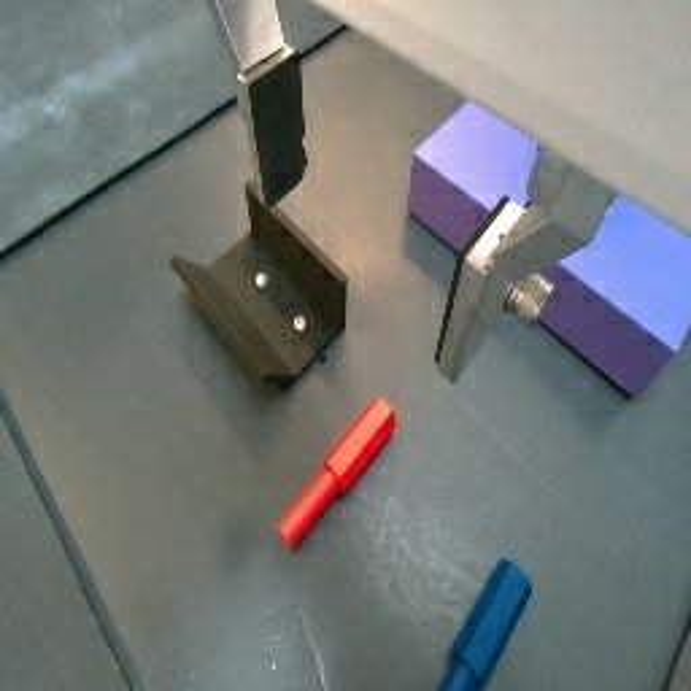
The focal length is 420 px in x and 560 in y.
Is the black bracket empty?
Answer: Yes, nothing rests in it.
Find the distance between the spot at (627, 441) and the camera. Tell me briefly.
Answer: About 316 millimetres from the camera.
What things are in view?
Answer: Gripper fingers, black bracket, red peg, blue peg, purple block
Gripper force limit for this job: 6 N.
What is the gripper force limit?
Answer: The gripper force limit is 6 N.
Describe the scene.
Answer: A two-fingered metal gripper hangs over a dark grey work surface. Below it are a black angled bracket held by two screws, a red peg and a blue peg that is partly out of view. A purple-blue block lies behind one of the gripper fingers.
